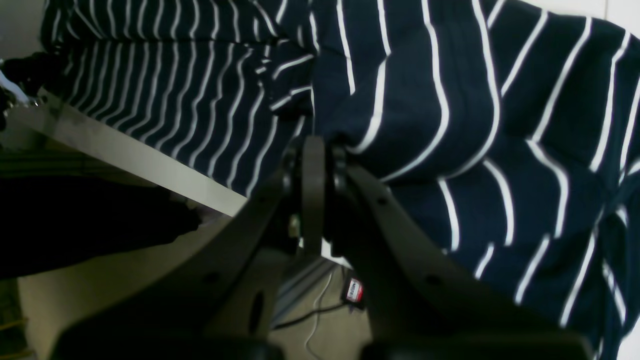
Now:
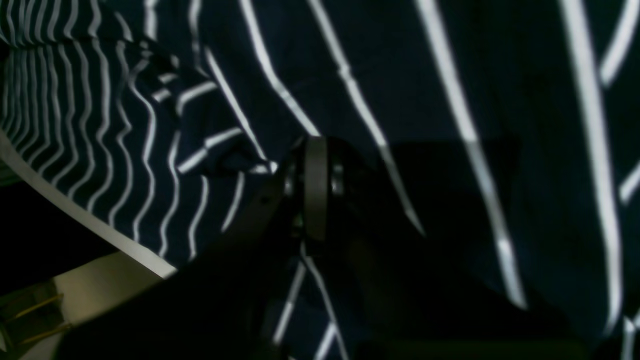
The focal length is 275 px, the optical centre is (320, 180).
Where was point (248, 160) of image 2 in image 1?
[309, 105]
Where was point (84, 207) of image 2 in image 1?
[169, 154]
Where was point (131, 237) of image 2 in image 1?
[205, 172]
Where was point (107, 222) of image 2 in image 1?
[187, 163]
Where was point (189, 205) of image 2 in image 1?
[258, 143]
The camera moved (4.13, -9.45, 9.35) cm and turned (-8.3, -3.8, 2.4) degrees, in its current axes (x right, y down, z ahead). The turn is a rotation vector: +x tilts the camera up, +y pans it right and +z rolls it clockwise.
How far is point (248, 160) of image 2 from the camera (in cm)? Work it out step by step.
Same point in image 1: (309, 105)
Lens distortion: small
Corrected for the turn = (309, 105) rotated by (8.3, 3.8, -2.4) degrees = (323, 60)
Disparity in y = 60 - 160 = -100 px
Pixels from centre = 60 - 180 = -120 px
Depth = (focal length × move down - pixels from centre × move ahead) / disparity = (275 × (-9.45) - (-120) × 9.35) / (-100) = (-2598.75 - (-1122)) / (-100) = -1476.75 / (-100) = 14.8 cm
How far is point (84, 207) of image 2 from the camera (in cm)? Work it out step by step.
Same point in image 1: (169, 154)
Lens distortion: small
Corrected for the turn = (169, 154) rotated by (8.3, 3.8, -2.4) degrees = (187, 121)
Disparity in x = 187 - 84 = 103 px
Pixels from centre = 187 - 320 = -133 px
Depth = (focal length × move right - pixels from centre × move ahead) / disparity = (275 × 4.13 - (-133) × 9.35) / 103 = (1135.75 - (-1243.55)) / 103 = 2379.3 / 103 = 23.1 cm
